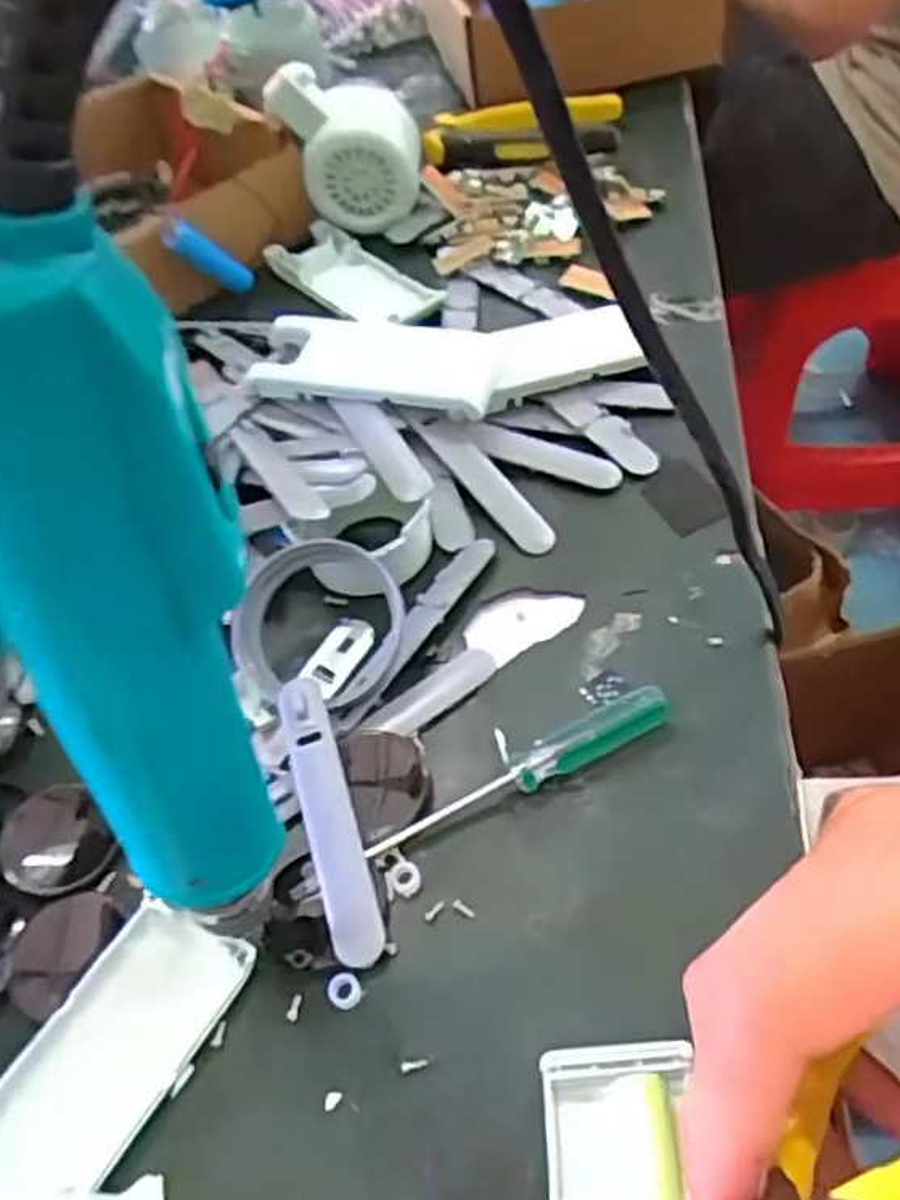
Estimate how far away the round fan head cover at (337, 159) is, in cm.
47.4
